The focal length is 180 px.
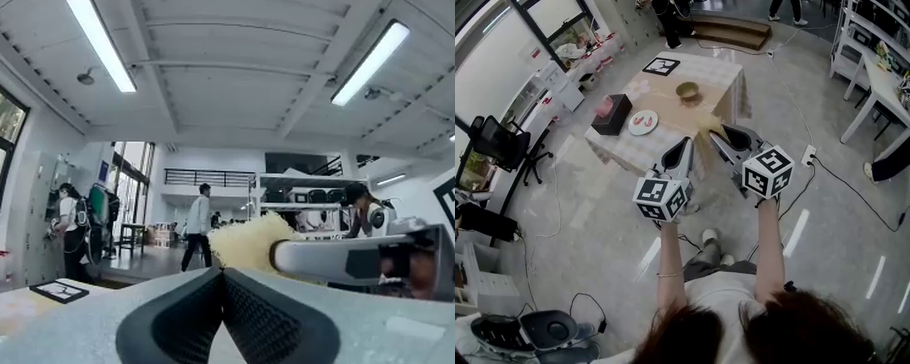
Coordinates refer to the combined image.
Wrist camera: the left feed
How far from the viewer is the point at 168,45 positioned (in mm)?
1730

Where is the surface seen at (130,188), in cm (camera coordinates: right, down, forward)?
(-288.9, 21.1, 512.7)

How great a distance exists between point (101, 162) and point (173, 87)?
9.608ft

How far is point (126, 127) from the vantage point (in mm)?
3348

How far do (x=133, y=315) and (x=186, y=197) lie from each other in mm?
5625

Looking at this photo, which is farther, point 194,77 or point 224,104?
point 224,104

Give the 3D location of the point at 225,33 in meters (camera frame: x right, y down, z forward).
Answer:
(-0.015, -1.553, 1.610)

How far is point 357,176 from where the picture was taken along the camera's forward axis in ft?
11.326

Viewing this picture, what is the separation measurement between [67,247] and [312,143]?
4.410 meters

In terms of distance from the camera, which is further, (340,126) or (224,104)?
(340,126)

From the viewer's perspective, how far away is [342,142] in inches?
141.16

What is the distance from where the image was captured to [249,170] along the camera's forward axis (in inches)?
224.88

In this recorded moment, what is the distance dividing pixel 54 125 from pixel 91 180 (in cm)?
138.0

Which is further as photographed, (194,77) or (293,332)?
(194,77)

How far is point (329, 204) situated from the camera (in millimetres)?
2772

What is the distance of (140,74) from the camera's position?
2.125 meters

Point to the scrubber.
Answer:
[245,241]

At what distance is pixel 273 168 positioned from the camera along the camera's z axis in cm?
542.0
